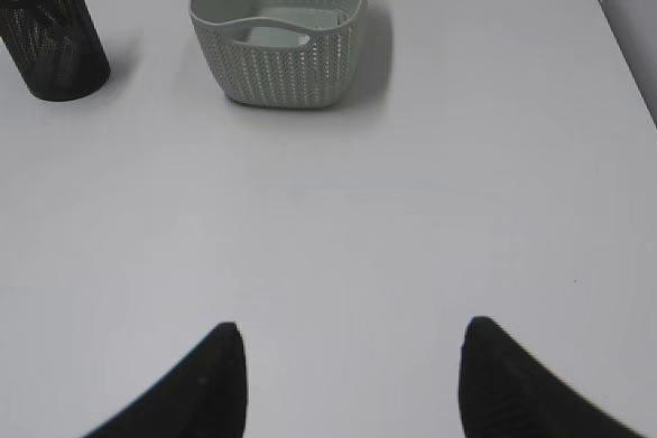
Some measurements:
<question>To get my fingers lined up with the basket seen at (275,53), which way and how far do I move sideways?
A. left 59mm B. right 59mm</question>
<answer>A. left 59mm</answer>
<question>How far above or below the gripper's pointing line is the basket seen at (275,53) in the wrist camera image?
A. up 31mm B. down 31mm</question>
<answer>A. up 31mm</answer>
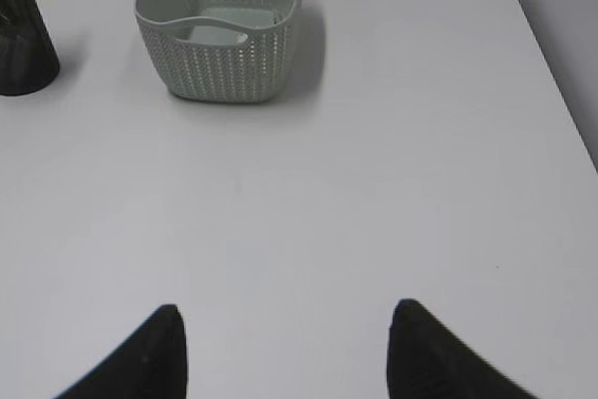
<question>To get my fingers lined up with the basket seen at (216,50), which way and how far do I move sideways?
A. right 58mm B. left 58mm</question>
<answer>B. left 58mm</answer>
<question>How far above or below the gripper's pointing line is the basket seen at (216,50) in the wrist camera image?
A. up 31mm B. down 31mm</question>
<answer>A. up 31mm</answer>
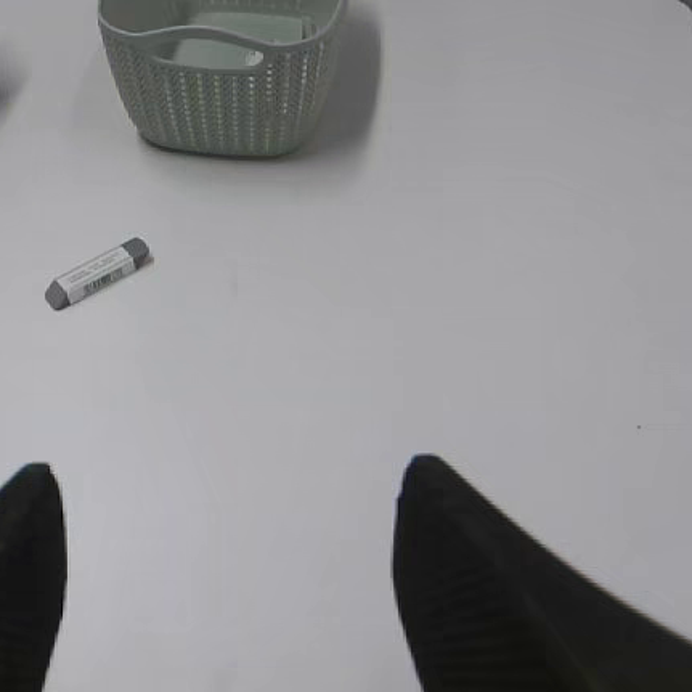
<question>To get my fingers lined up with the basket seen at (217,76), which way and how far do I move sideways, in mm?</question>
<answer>left 2mm</answer>
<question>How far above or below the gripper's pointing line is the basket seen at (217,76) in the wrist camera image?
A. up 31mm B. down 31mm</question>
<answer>A. up 31mm</answer>
